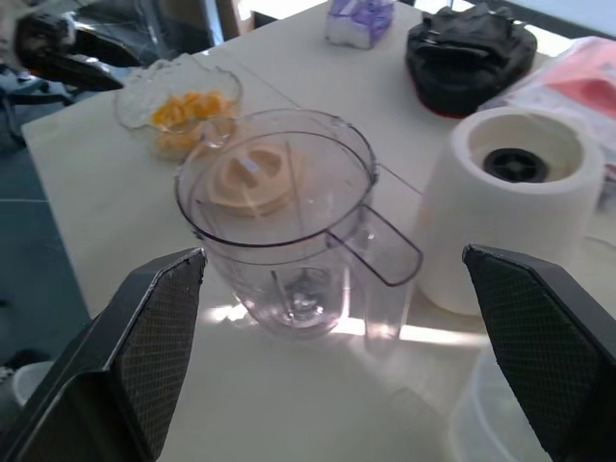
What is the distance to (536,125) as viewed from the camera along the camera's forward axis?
0.298m

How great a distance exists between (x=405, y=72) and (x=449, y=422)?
0.542m

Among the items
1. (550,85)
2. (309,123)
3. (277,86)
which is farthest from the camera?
(277,86)

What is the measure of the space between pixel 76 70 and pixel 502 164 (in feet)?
1.370

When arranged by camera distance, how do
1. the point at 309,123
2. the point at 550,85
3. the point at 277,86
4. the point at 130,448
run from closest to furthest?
the point at 130,448 < the point at 309,123 < the point at 550,85 < the point at 277,86

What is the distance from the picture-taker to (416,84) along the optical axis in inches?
23.11

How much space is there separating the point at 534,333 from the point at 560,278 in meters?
0.012

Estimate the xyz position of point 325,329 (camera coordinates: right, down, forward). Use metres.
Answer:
(0.021, 0.094, 0.363)

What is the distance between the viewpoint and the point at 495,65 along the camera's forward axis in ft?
1.768

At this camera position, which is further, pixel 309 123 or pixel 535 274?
pixel 309 123

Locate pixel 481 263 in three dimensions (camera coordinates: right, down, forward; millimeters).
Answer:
(43, 8, 93)

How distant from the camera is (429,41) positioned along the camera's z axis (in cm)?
56.1

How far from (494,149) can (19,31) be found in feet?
1.475

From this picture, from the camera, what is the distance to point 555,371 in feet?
0.215

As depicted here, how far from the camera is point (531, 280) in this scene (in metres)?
0.072

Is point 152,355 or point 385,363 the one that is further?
point 385,363

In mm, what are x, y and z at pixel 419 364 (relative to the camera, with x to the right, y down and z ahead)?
(101, 118, 334)

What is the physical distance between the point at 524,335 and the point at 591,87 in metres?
0.517

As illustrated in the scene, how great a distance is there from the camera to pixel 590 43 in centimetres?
52.6

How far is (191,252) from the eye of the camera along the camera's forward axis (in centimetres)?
9.5

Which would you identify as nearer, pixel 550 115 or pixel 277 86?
pixel 550 115

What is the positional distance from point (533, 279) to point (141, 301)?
73mm

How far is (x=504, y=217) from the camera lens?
10.47 inches
